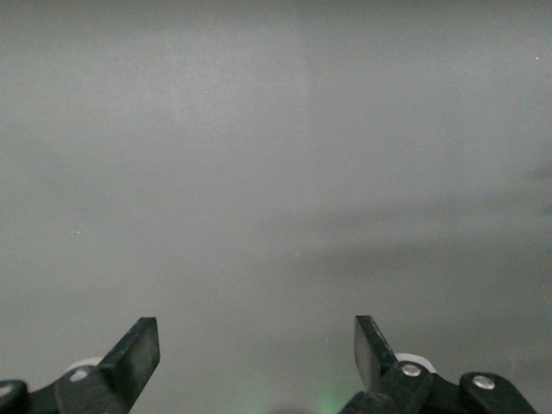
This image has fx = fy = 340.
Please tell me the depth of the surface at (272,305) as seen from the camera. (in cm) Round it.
62
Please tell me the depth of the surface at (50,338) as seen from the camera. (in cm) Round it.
64
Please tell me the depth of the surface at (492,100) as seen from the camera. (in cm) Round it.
54
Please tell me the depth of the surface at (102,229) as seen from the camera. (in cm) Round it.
59
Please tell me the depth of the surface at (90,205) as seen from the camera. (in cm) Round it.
58
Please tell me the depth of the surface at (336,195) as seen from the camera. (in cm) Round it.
58
